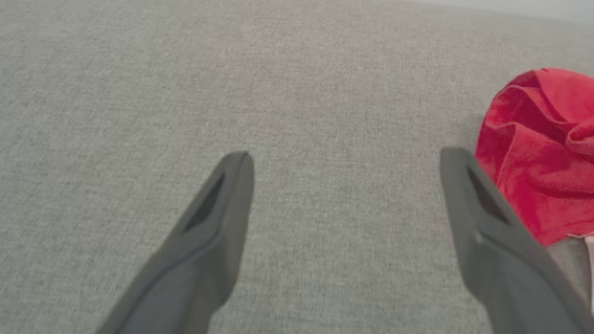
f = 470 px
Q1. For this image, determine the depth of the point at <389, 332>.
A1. 20.6 centimeters

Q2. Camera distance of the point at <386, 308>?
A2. 21.2 centimeters

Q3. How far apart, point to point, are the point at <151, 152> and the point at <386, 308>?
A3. 14.7 centimeters

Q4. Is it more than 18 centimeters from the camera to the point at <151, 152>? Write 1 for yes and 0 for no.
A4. 1

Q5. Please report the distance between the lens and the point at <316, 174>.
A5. 26.0 centimeters

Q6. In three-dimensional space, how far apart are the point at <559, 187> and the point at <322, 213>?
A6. 11.6 centimeters

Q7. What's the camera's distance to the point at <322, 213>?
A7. 24.2 centimeters

